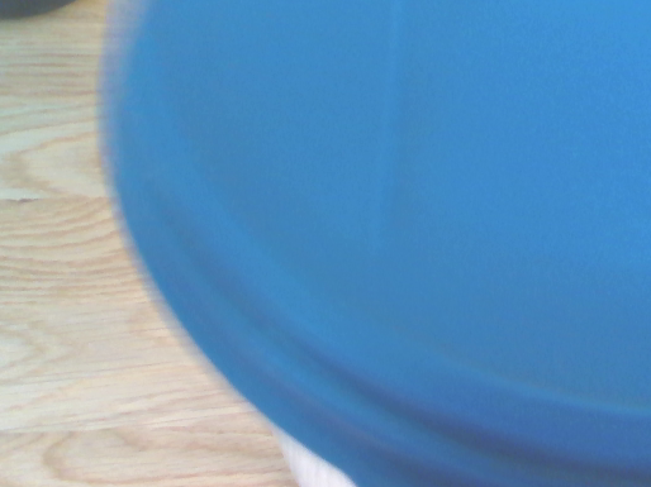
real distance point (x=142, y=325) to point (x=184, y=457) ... 5.5 centimeters
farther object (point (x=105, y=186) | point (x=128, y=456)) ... point (x=105, y=186)
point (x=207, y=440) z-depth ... 28.3 centimeters
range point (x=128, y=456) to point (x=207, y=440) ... 2.9 centimeters
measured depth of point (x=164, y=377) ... 29.2 centimeters
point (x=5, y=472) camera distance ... 27.7 centimeters
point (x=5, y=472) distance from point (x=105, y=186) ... 12.1 centimeters
